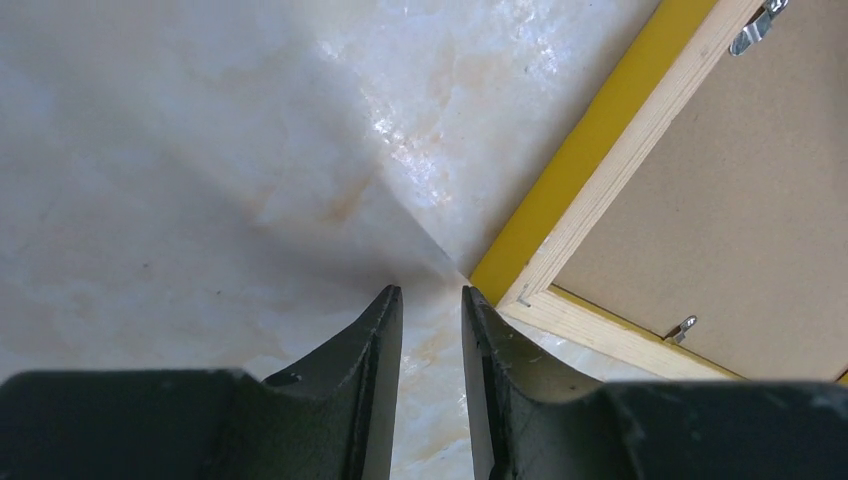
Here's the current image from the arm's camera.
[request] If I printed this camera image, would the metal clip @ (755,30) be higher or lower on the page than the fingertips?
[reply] higher
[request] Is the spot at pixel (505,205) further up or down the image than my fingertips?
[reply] up
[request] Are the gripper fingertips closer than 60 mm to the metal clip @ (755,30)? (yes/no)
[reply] no
